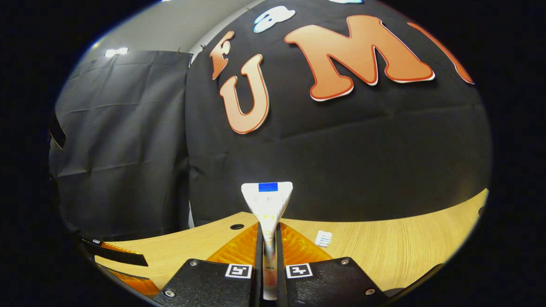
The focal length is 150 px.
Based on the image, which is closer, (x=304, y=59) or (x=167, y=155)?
(x=304, y=59)

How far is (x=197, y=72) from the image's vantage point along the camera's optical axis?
0.754 metres

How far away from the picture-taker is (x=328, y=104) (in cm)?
33.6

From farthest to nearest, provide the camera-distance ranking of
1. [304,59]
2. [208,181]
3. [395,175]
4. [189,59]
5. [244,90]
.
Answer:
[189,59], [208,181], [244,90], [304,59], [395,175]

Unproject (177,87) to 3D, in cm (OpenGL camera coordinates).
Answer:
(-64.3, 52.2, -76.9)

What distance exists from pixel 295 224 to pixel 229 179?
0.363m

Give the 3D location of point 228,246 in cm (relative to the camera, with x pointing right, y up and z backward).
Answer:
(-3.1, -7.4, -8.3)

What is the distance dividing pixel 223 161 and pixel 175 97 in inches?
24.59

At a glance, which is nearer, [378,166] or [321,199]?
[378,166]

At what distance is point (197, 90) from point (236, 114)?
1.403 feet

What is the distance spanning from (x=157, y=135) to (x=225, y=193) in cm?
55.1

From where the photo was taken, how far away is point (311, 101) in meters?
0.364

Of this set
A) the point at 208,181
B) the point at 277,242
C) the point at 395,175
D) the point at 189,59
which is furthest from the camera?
the point at 189,59

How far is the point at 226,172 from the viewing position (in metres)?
0.646

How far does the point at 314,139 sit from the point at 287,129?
0.091 meters

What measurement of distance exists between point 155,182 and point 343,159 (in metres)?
0.871

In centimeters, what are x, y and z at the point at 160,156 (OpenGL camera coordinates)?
(-63.0, -1.3, -66.5)

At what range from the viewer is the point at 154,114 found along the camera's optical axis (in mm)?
657

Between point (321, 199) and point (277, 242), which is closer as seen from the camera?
point (277, 242)

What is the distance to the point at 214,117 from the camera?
0.686 metres

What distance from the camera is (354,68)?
26.3 centimetres

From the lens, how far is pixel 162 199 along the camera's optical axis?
0.627 metres

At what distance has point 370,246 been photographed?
0.645 feet
